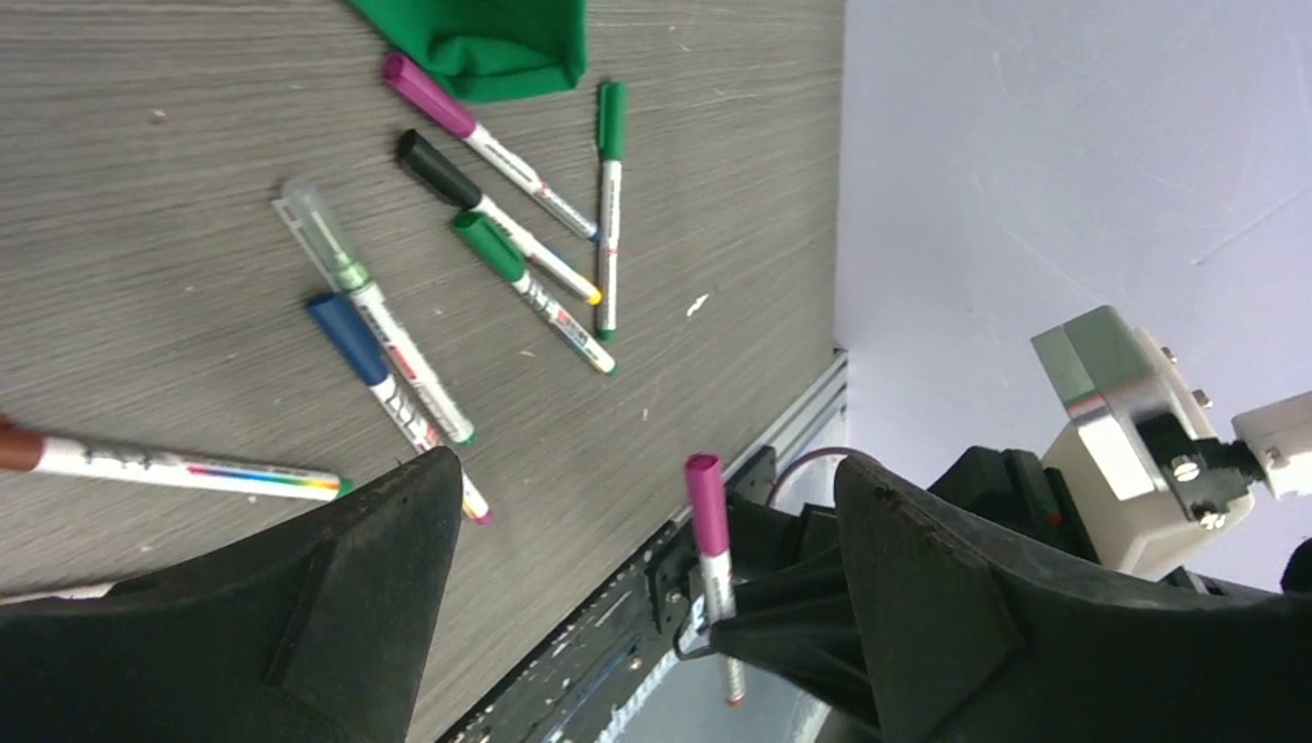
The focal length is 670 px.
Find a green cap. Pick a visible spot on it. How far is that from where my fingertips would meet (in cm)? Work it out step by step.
Where the fingertips would meet: pixel (644, 456), depth ≈ 14.9 cm
Green cap: pixel (613, 104), depth ≈ 35.4 cm
Ahead = object depth - fingertip depth = 35.4 - 14.9 = 20.5 cm
Right of the fingertips ≈ -2.0 cm
Down from the fingertips ≈ -16.2 cm
Straight-line distance = √(ahead² + right² + down²) = √(20.5² + (-2.0)² + (-16.2)²) = 26.2 cm
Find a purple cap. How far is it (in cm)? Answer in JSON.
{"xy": [412, 84], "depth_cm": 25.3}
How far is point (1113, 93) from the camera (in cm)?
54.3
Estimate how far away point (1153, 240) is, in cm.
57.2
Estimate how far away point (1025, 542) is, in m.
0.09
